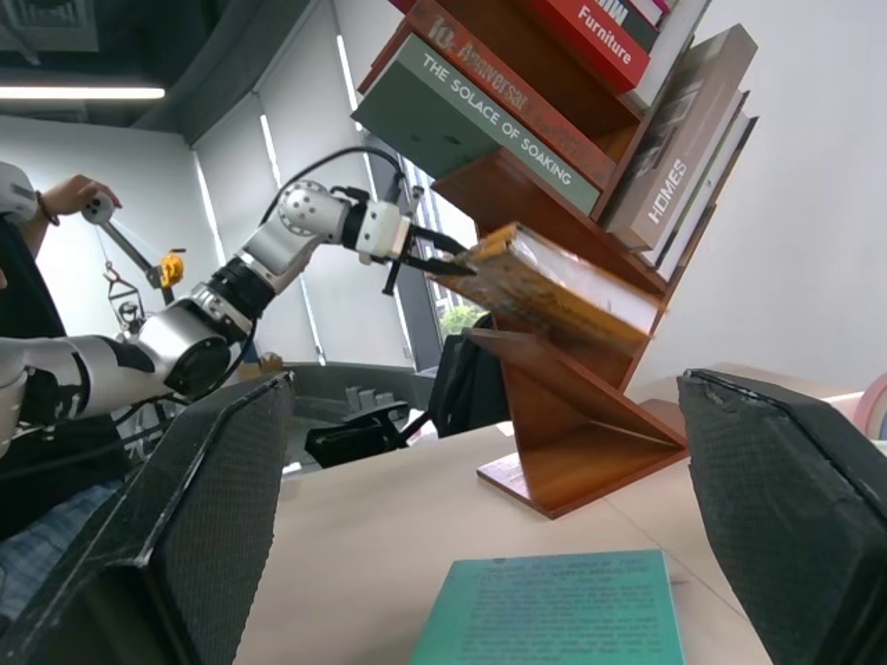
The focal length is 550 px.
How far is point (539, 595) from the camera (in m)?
0.334
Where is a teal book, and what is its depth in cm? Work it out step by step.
Pixel: (571, 608)
Edge pixels: (434, 607), (674, 607)
Apparent size = 674 - 434 = 240 px
True size: about 14.3 cm
Distance = focal length * true size / apparent size = 550 * 14.3 / 240 = 32.8 cm
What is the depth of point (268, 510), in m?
0.087
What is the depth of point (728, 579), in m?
0.084
